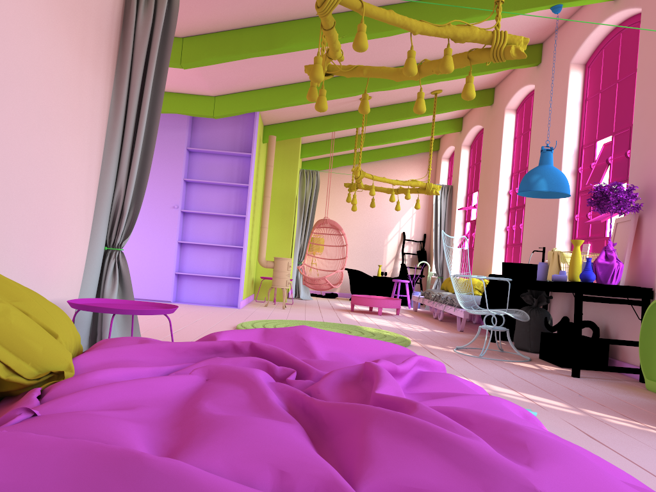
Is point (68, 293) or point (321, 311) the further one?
point (321, 311)

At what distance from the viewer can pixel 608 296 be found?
5.52 metres

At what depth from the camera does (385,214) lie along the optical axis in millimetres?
14108

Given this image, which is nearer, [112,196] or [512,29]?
[112,196]

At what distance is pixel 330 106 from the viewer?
9.29 m

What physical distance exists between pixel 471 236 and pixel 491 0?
609 centimetres

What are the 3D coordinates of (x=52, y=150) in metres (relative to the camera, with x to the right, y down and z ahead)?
(-1.53, -0.56, 3.15)

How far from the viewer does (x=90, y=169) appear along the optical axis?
12.2ft

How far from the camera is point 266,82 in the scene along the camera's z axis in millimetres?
7587

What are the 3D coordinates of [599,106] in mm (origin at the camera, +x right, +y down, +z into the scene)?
(3169, -1700, 6621)

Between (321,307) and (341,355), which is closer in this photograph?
(341,355)

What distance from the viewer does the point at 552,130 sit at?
7367 millimetres

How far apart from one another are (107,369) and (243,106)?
21.6 ft

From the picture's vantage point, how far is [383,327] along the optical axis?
7695 millimetres

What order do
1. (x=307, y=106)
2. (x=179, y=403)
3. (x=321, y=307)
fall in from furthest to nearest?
1. (x=321, y=307)
2. (x=307, y=106)
3. (x=179, y=403)

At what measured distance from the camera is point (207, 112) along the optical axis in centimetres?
776

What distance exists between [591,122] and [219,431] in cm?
683

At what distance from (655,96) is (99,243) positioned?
4.90 meters

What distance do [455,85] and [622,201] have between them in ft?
16.2

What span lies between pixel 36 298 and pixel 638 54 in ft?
18.8

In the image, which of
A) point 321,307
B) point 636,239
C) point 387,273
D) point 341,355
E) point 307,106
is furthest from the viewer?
point 387,273

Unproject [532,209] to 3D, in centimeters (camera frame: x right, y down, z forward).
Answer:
(281, -59, 779)

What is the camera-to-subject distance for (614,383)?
4.71 metres
